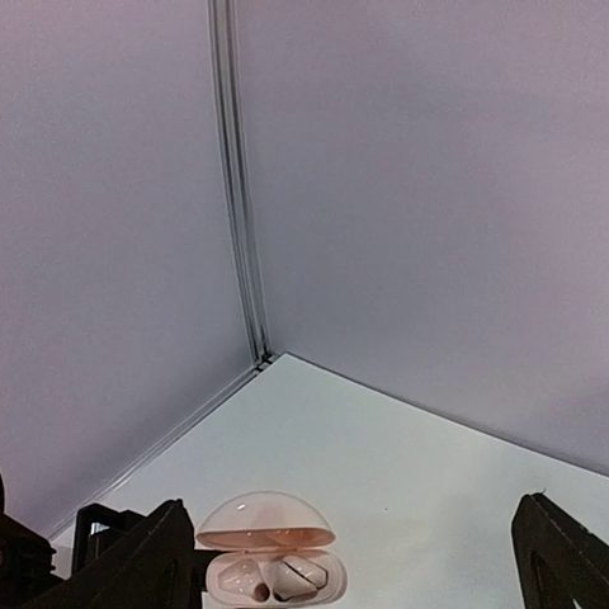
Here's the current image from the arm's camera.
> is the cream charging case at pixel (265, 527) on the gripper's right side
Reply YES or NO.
NO
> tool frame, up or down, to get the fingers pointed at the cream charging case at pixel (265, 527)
down
